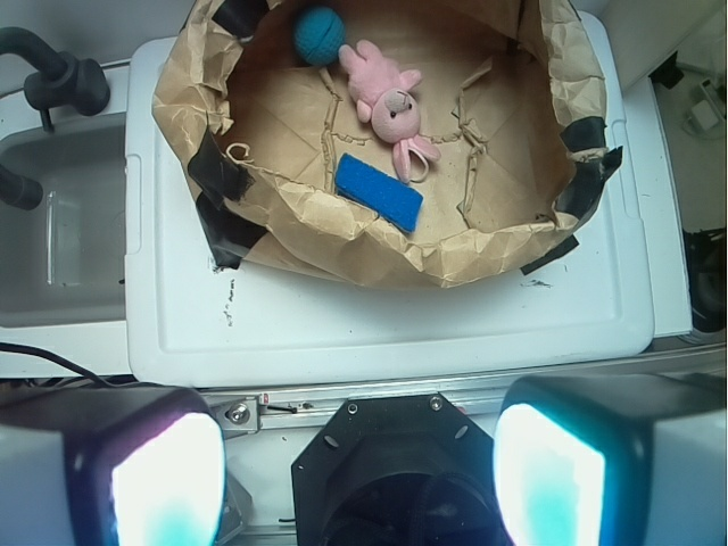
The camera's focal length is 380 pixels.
(1) Give me the range from the camera to the ball at [321, 34].
Solution: 10.8in
(2) What's the distance to the bunny at [386, 99] from the camera position?
Solution: 10.8in
(3) What is the direct line distance between the white lid at [399, 319] and the bunny at [386, 99]?
Solution: 6.4in
